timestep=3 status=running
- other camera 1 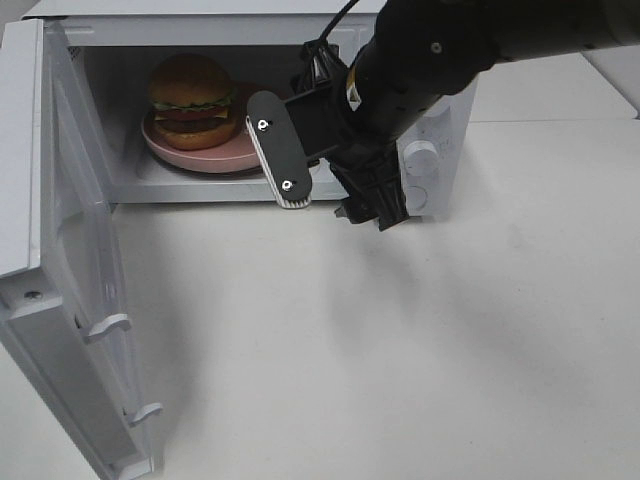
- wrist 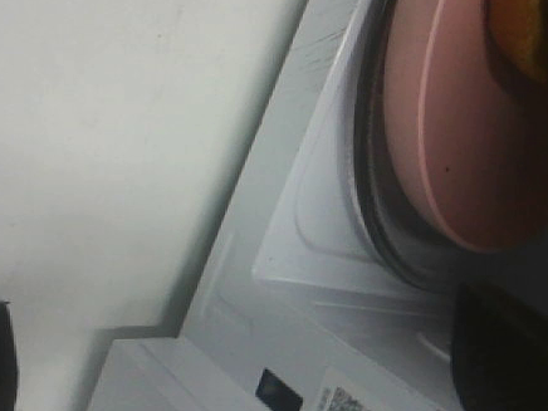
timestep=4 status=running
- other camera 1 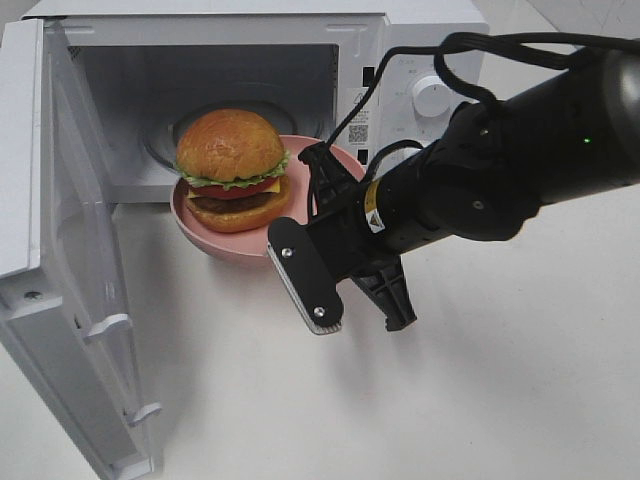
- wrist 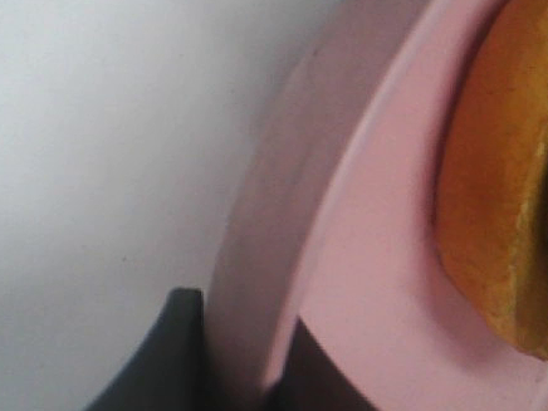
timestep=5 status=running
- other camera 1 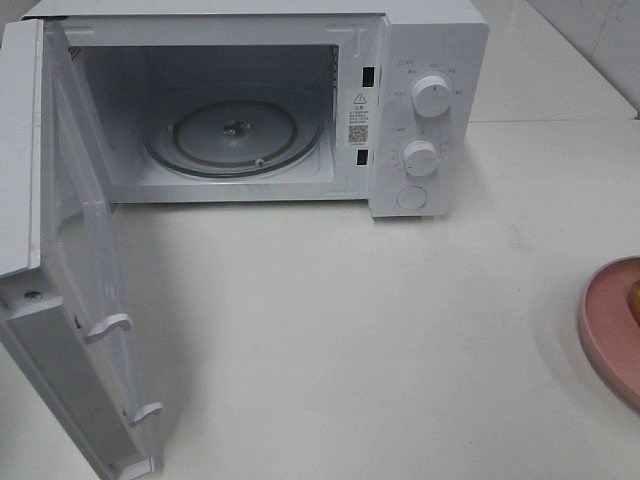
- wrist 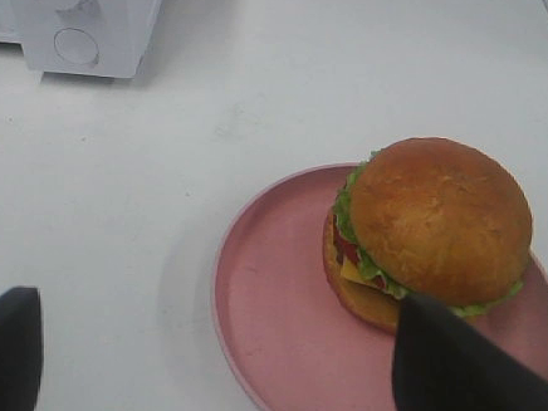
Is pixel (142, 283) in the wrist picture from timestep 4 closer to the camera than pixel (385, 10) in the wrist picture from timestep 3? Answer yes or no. yes
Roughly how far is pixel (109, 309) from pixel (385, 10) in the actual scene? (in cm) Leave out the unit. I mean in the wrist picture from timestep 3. 17.6
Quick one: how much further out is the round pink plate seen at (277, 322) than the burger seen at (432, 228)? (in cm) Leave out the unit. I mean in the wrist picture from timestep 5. 5.4
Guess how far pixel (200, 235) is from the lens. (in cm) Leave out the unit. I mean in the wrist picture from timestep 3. 29.7
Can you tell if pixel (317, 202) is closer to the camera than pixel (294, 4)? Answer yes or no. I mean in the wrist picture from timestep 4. yes
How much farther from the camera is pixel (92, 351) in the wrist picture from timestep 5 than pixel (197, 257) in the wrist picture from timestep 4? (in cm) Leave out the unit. 15.9
